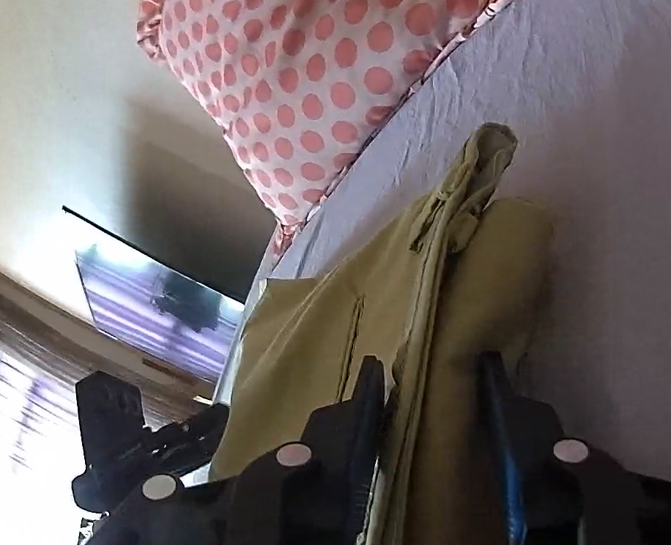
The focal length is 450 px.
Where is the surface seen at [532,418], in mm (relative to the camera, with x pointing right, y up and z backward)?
(40, -31, -85)

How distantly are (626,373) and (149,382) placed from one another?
3.516 m

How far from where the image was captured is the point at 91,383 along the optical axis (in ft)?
1.168

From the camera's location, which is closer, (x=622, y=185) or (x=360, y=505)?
(x=360, y=505)

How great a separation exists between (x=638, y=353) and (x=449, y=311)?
0.168 ft

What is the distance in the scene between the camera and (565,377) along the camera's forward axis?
0.112 meters

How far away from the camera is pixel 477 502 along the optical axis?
97 millimetres

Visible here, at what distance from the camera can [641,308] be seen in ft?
0.313

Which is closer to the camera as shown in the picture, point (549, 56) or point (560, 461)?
point (560, 461)

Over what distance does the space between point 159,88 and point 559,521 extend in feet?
2.865

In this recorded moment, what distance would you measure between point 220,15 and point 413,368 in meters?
0.511

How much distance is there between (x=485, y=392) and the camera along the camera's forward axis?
0.331 ft

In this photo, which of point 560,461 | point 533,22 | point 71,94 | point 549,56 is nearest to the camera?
point 560,461

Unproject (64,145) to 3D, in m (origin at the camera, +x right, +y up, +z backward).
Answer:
(-0.723, 0.308, -0.985)

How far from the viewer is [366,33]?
0.365 m

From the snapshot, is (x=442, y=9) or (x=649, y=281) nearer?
(x=649, y=281)

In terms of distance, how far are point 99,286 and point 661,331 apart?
4.950 ft

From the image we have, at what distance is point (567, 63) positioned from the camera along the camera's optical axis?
0.568 feet

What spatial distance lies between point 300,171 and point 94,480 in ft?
1.256

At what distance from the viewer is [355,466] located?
3.31 inches

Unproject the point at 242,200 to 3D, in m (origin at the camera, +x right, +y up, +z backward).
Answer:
(-0.212, 0.157, -0.989)

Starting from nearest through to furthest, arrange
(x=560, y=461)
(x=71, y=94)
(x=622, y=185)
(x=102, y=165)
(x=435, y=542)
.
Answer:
(x=560, y=461), (x=435, y=542), (x=622, y=185), (x=71, y=94), (x=102, y=165)

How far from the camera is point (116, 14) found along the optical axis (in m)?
0.615
